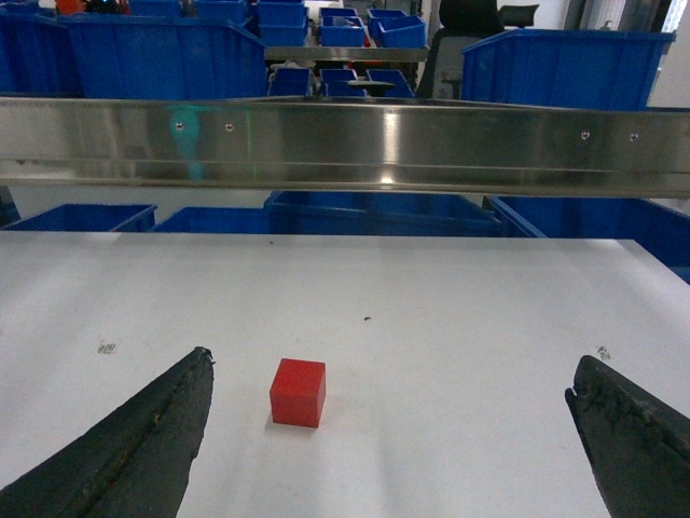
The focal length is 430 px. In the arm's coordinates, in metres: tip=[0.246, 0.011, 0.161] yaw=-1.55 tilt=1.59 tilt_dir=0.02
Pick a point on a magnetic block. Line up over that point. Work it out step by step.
Magnetic block: at (299, 392)
Spot straight below the gripper: below the image
Offset right in the image ≈ -0.048 m
Offset up in the image ≈ 0.151 m
Image right, in the arm's axes = (cos(yaw), sin(yaw)) = (cos(-1.55), sin(-1.55)) = (0.021, -1.000)
Image up, in the arm's axes = (-sin(yaw), cos(yaw)) = (1.000, 0.021)
Move = offset right × image right + offset up × image up = -0.048 × (0.021, -1.000) + 0.151 × (1.000, 0.021) = (0.150, 0.051) m
Target = tip + move = (0.246, 0.011) + (0.150, 0.051) = (0.396, 0.062) m
Distance to move = √(0.150² + 0.051²) = 0.158 m
Lined up to begin with (within 0.02 m)? 0.158 ≥ 0.02, so no
